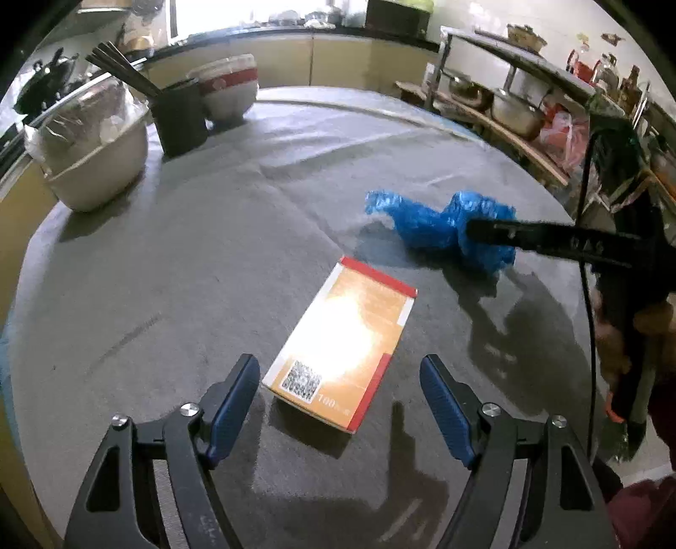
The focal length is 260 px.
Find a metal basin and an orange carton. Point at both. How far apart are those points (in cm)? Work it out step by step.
Metal basin: pixel (512, 111), depth ≈ 53.7 cm
Orange carton: pixel (332, 362), depth ≈ 11.0 cm
Difference in the image plane ≈ 82.2 cm
Depth difference = 53.7 - 11.0 = 42.7 cm
Distance = √(difference in the image plane² + depth difference²) = √(82.2² + 42.7²) = 92.6 cm
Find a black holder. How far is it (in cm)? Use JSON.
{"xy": [177, 109], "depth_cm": 22.9}
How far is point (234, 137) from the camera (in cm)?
30.5
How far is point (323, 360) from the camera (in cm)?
11.0
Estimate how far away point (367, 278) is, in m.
0.133
